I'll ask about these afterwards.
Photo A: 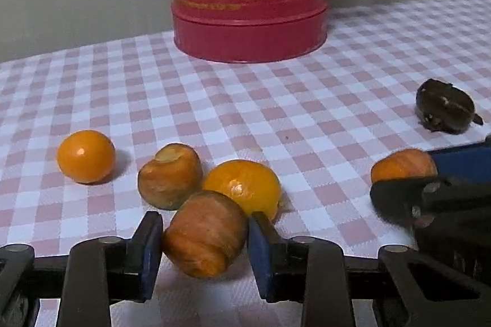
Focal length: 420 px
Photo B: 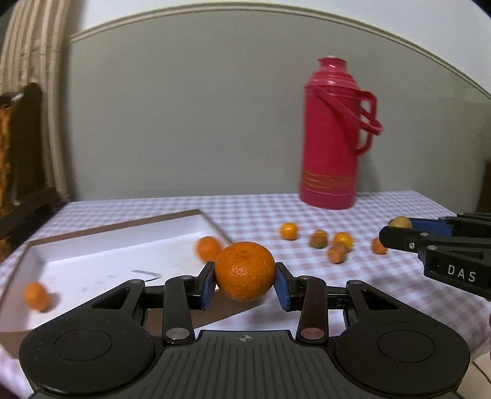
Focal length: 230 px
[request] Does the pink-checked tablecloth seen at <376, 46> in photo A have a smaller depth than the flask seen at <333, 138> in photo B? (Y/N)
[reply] Y
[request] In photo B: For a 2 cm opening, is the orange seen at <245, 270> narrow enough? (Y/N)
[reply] N
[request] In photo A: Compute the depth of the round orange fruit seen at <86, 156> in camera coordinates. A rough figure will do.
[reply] 23 cm
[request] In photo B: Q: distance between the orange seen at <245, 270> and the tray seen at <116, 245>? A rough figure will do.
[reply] 30 cm
